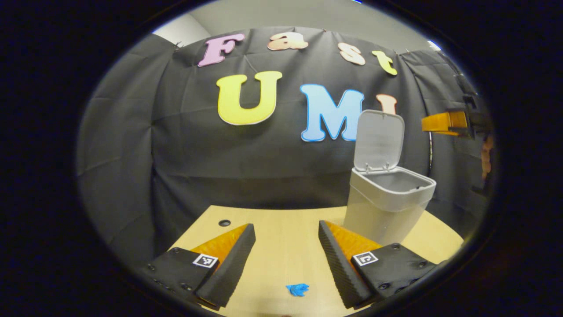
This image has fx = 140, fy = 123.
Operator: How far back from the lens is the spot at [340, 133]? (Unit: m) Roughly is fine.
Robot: 0.67 meters.
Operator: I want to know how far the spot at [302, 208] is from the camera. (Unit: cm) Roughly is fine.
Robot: 75 centimeters.
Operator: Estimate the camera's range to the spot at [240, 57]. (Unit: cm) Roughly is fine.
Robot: 57 centimeters.
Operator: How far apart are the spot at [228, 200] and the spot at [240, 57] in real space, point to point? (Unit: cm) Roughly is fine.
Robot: 94 centimeters.
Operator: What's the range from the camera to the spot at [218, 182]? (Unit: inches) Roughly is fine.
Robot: 28 inches.
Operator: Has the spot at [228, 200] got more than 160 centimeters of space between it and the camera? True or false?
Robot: False.
